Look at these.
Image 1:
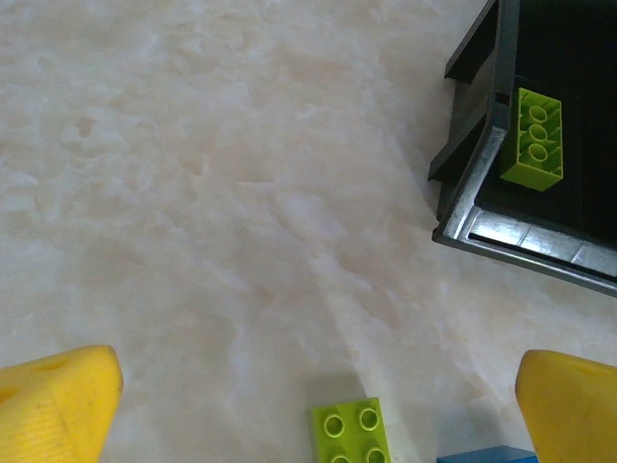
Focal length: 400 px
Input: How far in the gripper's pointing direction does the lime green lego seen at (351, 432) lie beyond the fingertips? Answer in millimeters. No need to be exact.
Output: 48 millimeters
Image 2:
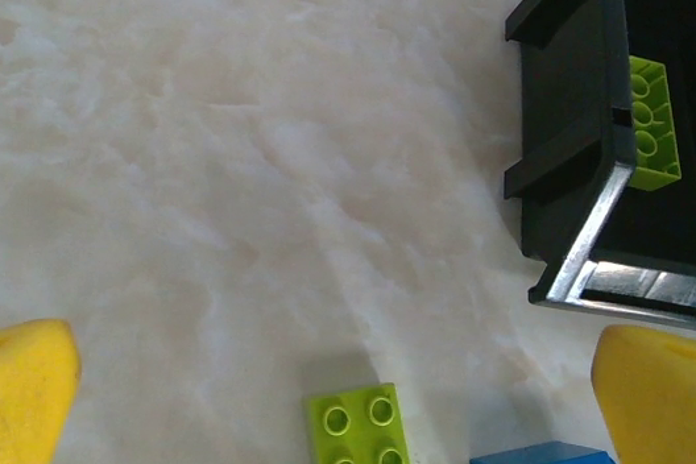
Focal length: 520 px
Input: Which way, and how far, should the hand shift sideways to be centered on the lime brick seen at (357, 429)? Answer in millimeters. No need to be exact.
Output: 8 millimeters right
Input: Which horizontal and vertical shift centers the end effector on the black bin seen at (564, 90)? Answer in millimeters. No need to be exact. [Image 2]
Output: 99 millimeters right, then 1 millimeter up
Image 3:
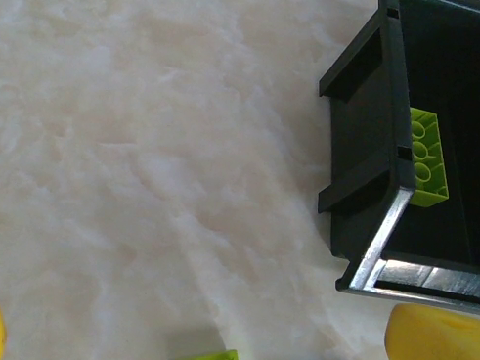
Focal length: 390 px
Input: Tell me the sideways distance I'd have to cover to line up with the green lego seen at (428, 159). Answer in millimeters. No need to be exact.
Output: 153 millimeters right
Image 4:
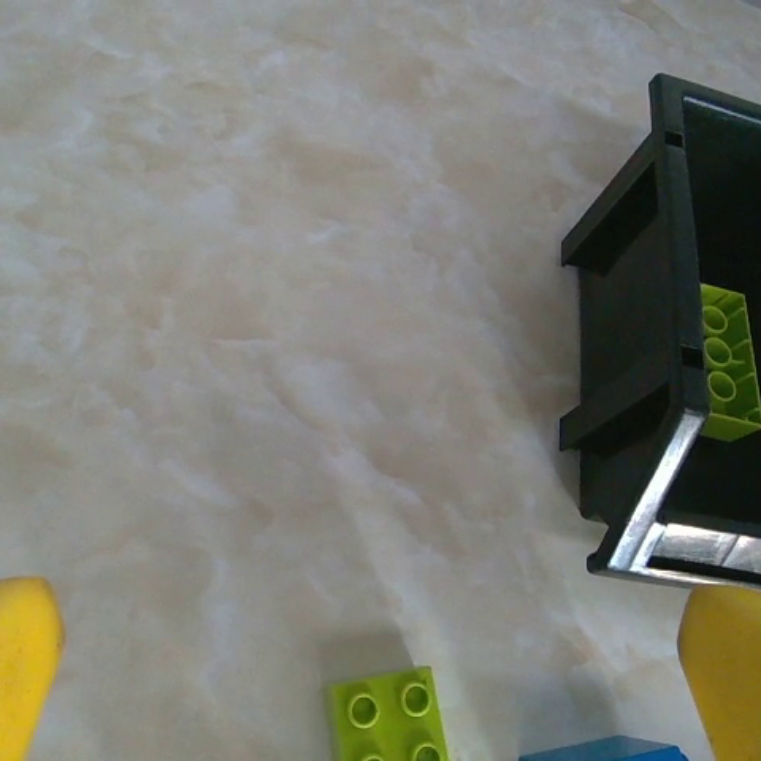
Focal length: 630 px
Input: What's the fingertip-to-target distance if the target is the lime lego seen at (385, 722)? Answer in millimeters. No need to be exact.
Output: 107 millimeters
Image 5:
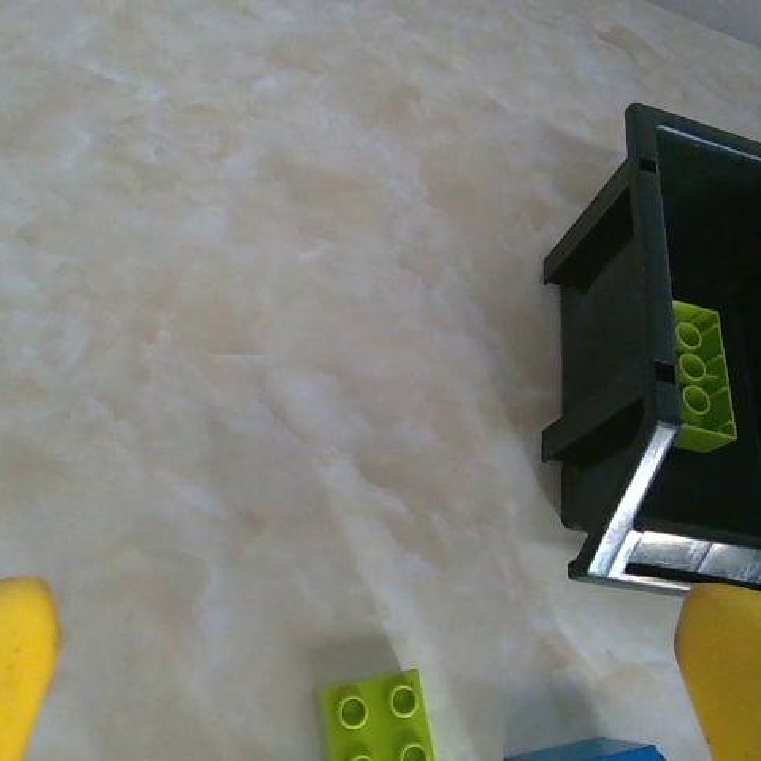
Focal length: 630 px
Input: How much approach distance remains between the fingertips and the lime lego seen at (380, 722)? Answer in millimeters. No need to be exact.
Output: 55 millimeters
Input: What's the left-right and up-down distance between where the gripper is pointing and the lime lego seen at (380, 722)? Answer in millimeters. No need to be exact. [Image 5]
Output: 5 millimeters right, then 102 millimeters down
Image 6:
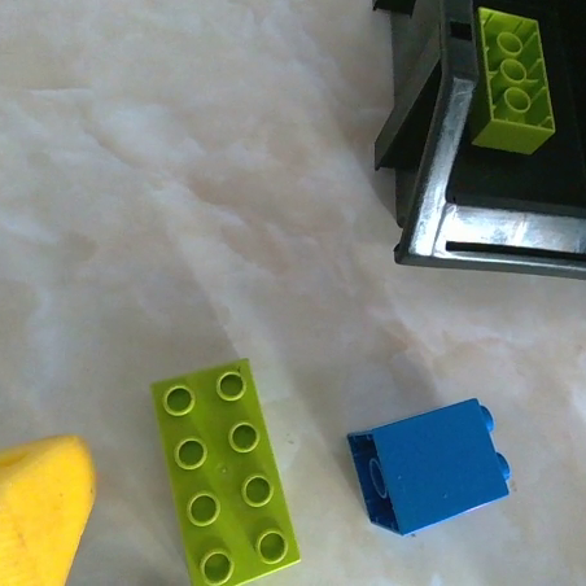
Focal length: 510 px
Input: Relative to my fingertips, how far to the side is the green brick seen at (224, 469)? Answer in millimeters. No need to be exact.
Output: 36 millimeters left
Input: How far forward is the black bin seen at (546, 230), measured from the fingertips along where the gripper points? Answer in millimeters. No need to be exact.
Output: 107 millimeters
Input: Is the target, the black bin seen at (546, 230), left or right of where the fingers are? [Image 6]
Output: right
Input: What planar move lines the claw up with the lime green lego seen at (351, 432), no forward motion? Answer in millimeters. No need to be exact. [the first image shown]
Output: 15 millimeters right, then 88 millimeters down
